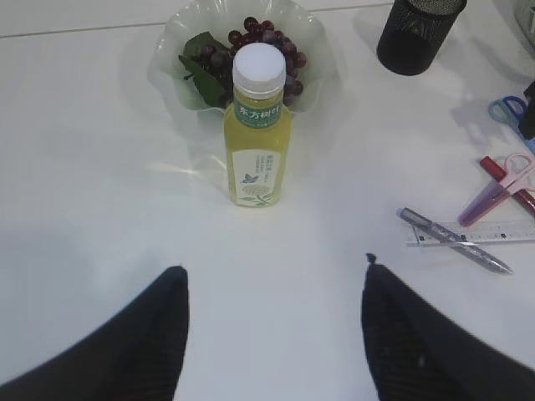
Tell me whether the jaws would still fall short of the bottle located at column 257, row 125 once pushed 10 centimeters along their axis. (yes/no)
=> yes
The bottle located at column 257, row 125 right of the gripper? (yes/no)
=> no
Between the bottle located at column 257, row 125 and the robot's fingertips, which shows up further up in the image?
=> the bottle located at column 257, row 125
